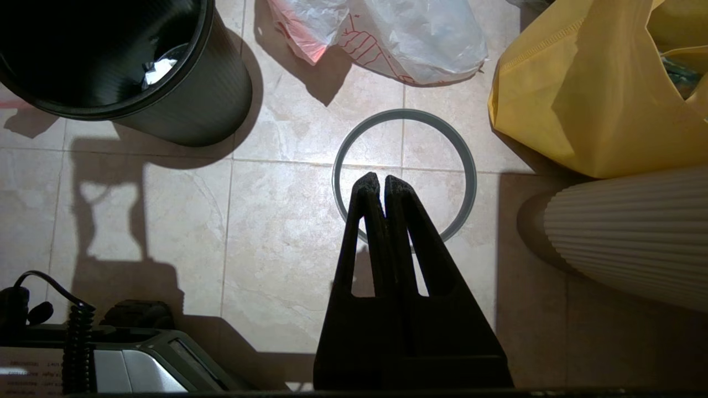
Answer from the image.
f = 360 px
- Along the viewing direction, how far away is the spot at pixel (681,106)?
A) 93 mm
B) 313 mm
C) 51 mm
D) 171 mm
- B
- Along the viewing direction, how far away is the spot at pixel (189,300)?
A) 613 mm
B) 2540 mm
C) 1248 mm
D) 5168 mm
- A
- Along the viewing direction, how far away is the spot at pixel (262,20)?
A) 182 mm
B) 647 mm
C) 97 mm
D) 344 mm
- B
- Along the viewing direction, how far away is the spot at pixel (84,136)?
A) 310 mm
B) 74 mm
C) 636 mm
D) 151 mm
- C
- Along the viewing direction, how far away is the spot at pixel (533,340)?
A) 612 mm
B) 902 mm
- A
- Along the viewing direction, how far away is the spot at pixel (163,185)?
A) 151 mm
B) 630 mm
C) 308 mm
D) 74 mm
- B
